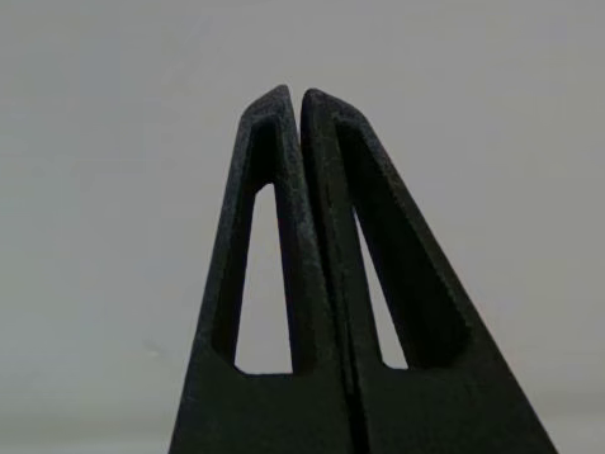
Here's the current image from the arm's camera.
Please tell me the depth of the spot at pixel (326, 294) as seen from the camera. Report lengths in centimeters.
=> Approx. 9.1cm
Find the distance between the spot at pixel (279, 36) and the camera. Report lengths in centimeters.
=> Approx. 32.7cm
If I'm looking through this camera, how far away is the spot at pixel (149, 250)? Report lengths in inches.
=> Approx. 11.1in
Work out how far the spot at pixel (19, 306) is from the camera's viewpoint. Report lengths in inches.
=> Approx. 10.7in
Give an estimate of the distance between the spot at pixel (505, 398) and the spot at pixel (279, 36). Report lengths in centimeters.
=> Approx. 26.5cm
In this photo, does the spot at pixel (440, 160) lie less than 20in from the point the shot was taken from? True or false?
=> True
